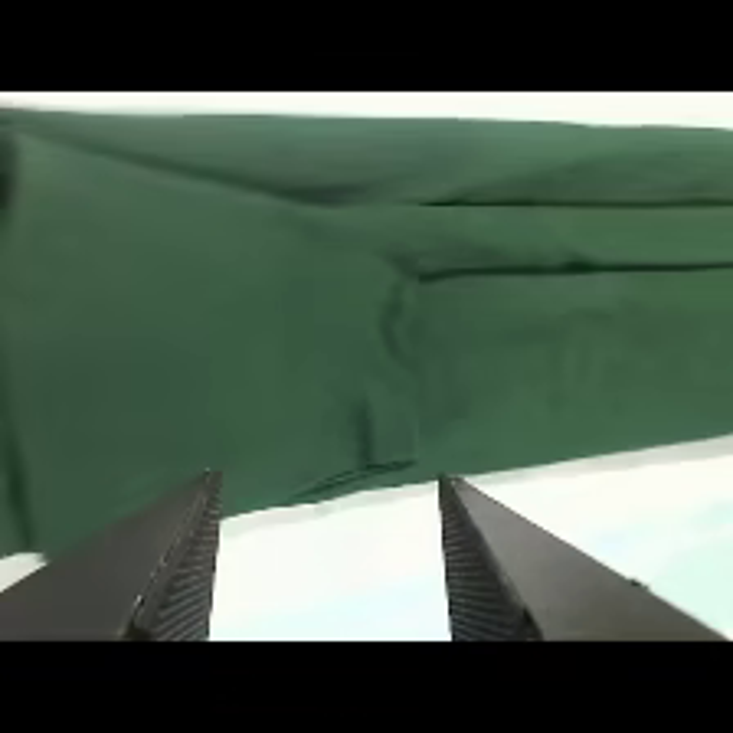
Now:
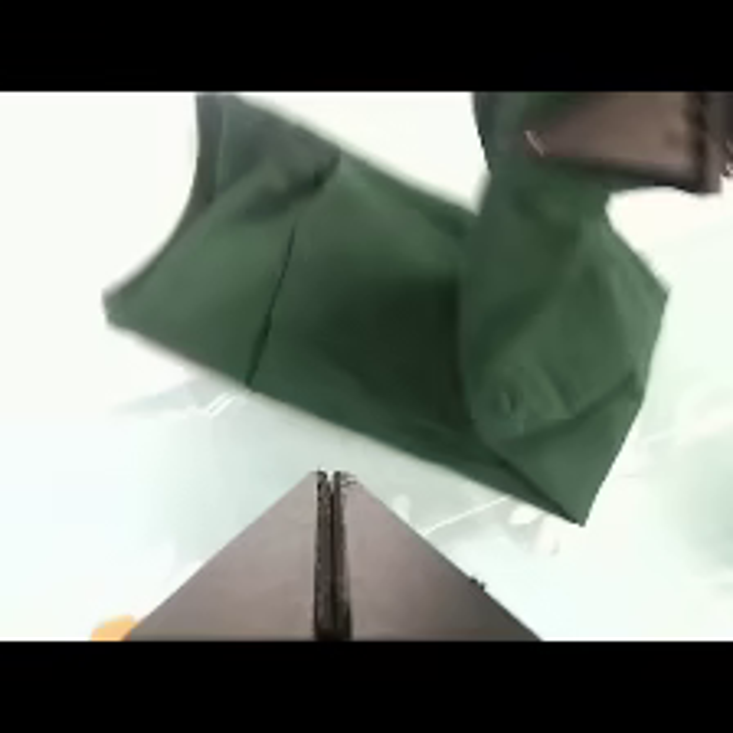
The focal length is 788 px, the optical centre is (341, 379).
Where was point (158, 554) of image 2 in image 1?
out of view
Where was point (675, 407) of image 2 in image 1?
out of view
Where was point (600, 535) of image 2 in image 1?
out of view
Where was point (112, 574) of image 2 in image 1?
out of view
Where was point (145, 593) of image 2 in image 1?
out of view
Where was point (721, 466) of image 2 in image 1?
out of view
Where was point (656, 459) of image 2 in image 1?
out of view
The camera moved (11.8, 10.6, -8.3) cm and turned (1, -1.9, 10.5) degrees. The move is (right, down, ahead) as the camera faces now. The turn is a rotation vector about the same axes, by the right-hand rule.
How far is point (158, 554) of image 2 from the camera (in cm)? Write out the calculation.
In image 1: out of view, so can't triangulate
Depth by eye ≈ 43.6 cm
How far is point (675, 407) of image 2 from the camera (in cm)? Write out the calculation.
In image 1: out of view, so can't triangulate
Depth by eye ≈ 57.8 cm
